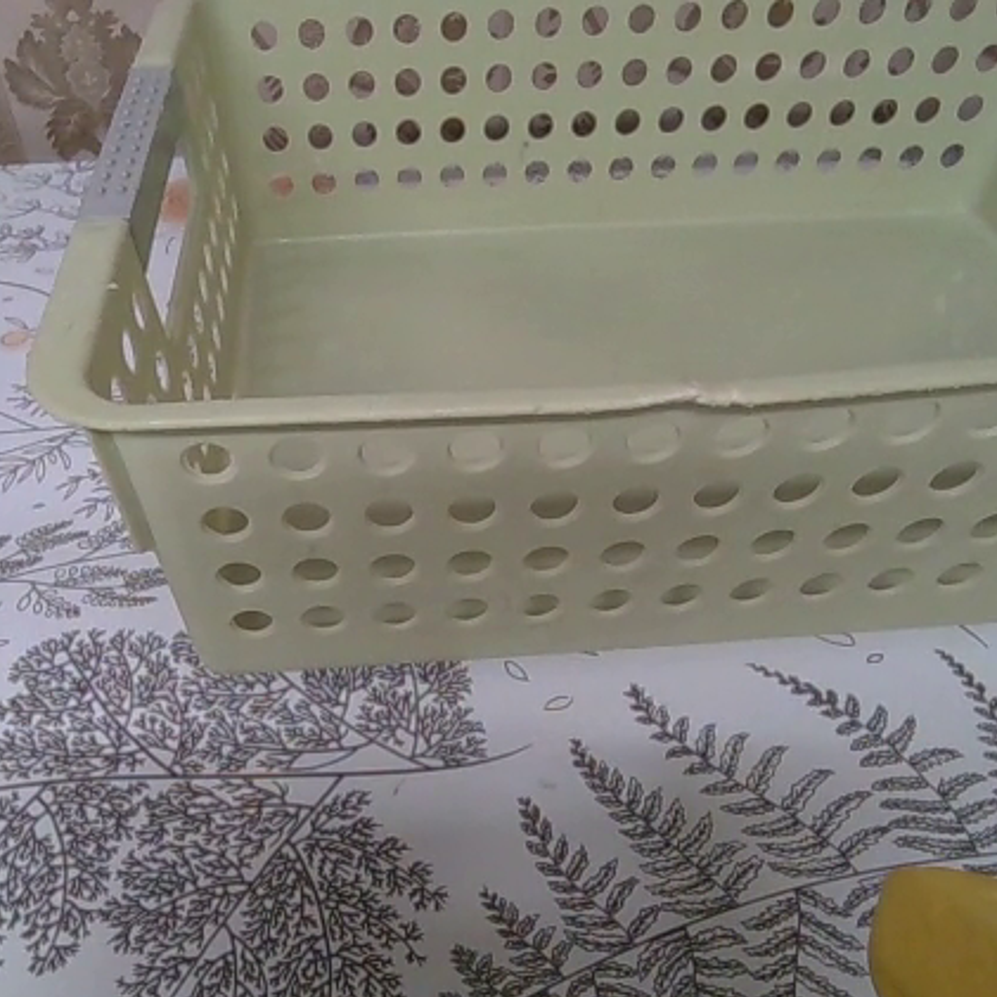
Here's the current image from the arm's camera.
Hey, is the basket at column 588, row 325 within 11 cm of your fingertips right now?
No.
